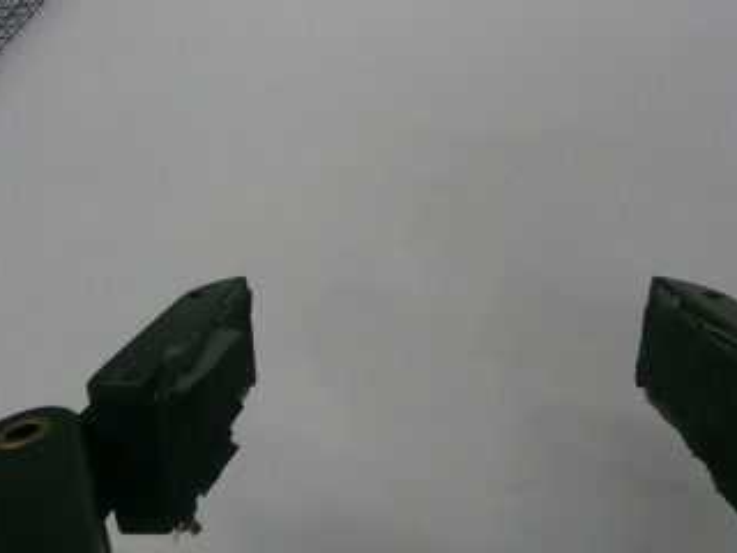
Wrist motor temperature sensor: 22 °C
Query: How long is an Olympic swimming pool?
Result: 50 metres
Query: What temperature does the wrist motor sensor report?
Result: 22 °C
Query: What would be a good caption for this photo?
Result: A robot gripper's two worn, dark fingers over a plain pale surface.
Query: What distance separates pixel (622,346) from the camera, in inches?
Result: 5.5 in.
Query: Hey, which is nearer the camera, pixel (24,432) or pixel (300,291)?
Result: Pixel (24,432).
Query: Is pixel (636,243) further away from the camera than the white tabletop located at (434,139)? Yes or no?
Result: No.
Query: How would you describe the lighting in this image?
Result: Dim, flat and greyish
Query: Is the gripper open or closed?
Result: The gripper is open, with a wide gap between its fingers.
